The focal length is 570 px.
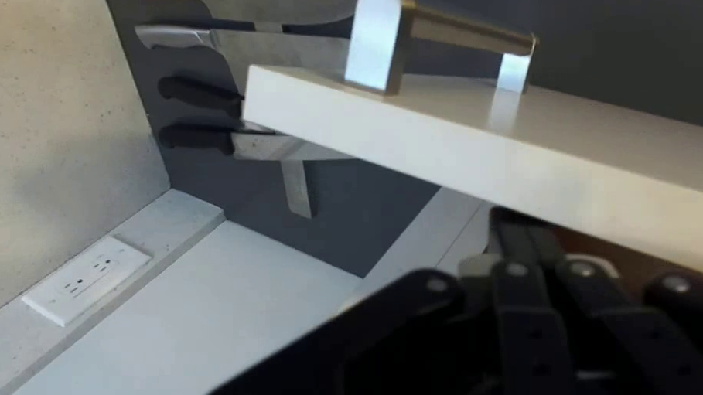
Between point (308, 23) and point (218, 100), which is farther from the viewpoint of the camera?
point (218, 100)

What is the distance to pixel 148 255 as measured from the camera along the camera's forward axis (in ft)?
2.448

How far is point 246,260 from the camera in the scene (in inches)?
29.60

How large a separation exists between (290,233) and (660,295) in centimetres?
64.6

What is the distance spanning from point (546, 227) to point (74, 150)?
26.56 inches

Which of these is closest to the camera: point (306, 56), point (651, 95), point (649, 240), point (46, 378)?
point (649, 240)

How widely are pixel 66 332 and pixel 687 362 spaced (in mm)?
691

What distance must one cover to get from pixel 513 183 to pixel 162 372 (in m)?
0.572

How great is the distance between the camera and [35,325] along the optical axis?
0.673 m

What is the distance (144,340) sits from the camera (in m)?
0.665

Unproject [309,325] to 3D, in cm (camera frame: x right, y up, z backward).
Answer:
(-4.7, -14.8, -66.5)

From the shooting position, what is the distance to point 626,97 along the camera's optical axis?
0.383 metres

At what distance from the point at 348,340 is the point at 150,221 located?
2.437 feet

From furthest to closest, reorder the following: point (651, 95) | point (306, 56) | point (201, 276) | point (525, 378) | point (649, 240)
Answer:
point (201, 276) > point (306, 56) > point (651, 95) > point (649, 240) > point (525, 378)

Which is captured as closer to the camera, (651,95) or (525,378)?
(525,378)

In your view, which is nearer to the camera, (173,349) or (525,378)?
(525,378)

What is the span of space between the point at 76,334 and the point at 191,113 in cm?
27.9

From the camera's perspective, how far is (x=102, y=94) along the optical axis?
71.0cm

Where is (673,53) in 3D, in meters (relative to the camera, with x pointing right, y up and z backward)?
(0.210, 0.094, -0.350)

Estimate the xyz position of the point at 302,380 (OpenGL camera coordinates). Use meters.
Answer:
(-0.008, -0.030, -0.094)

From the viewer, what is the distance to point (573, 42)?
15.19 inches

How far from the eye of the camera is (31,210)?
2.249 feet

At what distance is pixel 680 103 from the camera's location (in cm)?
36.4
